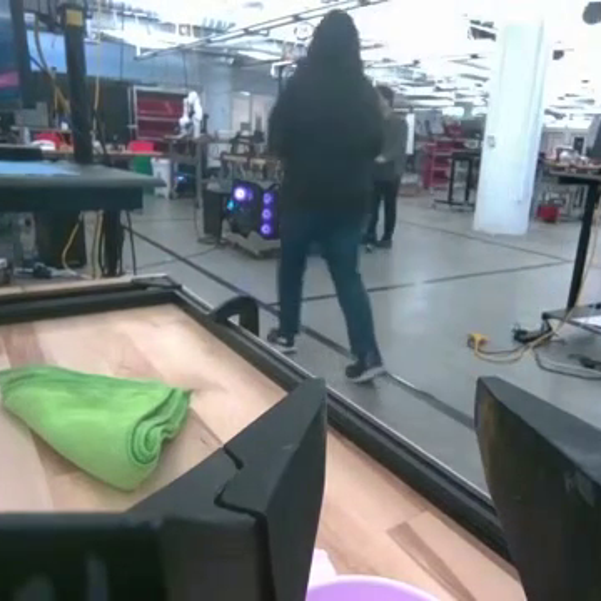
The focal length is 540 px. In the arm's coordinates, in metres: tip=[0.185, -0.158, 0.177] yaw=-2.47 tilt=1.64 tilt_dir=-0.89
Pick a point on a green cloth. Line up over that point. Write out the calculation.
Green cloth: at (99, 416)
Spot straight below the gripper: below the image
Gap right in the image ≈ -0.189 m
Gap up in the image ≈ 0.283 m
Image right, in the arm's axes = (cos(yaw), sin(yaw)) = (cos(-2.47), sin(-2.47)) = (-0.783, -0.622)
Image up, in the arm's axes = (-sin(yaw), cos(yaw)) = (0.622, -0.783)
Move = gap right × image right + gap up × image up = -0.189 × (-0.783, -0.622) + 0.283 × (0.622, -0.783) = (0.324, -0.104) m
Goal = tip + move = (0.185, -0.158) + (0.324, -0.104) = (0.509, -0.262) m
Length of the move = √(0.324² + (-0.104)²) = 0.340 m
Lined up to begin with (within 0.02 m)? 0.340 ≥ 0.02, so no
